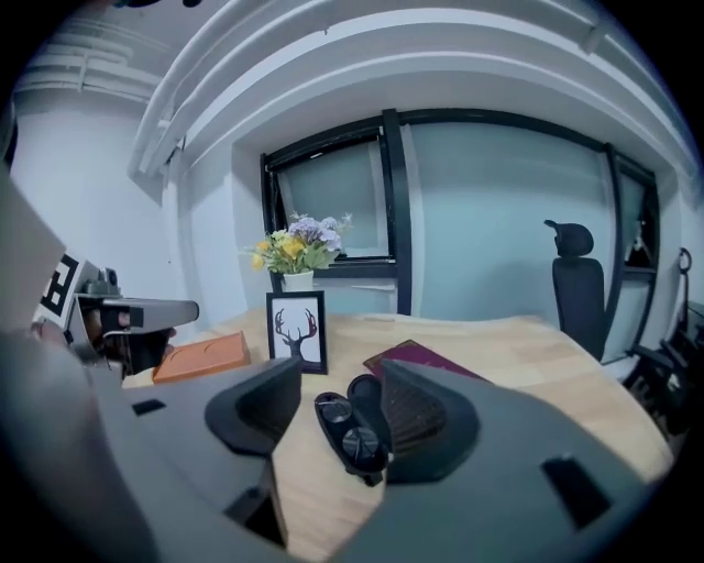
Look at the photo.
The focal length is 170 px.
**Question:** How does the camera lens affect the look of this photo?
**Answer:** It gives a strongly curved, fisheye view with dark corners.

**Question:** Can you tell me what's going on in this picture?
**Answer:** A gripper reaches toward a dark case holding round items on a light wooden table, with a framed deer picture, a vase of flowers, an orange box and a dark red flat item nearby, in a room with large frosted windows.

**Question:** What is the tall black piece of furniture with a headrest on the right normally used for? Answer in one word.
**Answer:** Sitting

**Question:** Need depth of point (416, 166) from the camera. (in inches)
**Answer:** about 30.6in

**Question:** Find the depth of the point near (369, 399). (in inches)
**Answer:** about 10.3in

